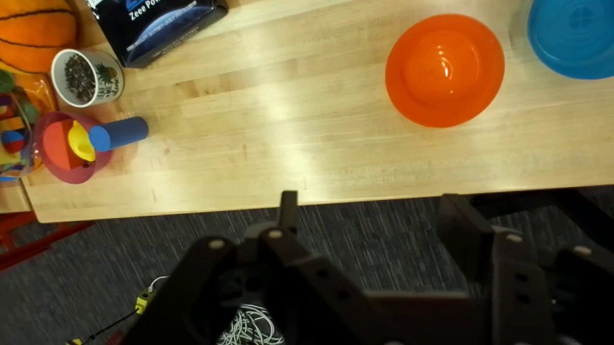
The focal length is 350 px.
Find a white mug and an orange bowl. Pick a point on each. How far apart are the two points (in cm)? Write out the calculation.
White mug: pixel (108, 79), depth: about 51.7 cm
Orange bowl: pixel (444, 72), depth: about 42.2 cm
Difference in the image plane: about 45.7 cm
Depth difference = 51.7 - 42.2 = 9.5 cm
Distance = sqrt(difference in the image plane^2 + depth difference^2) = sqrt(45.7^2 + 9.5^2) = 46.7 cm
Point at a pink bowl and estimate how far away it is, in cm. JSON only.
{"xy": [76, 176], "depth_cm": 58.0}
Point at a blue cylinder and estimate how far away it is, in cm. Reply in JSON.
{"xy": [120, 134], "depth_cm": 51.0}
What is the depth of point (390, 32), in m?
0.427
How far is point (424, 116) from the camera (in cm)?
41.4
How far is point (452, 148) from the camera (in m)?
0.450
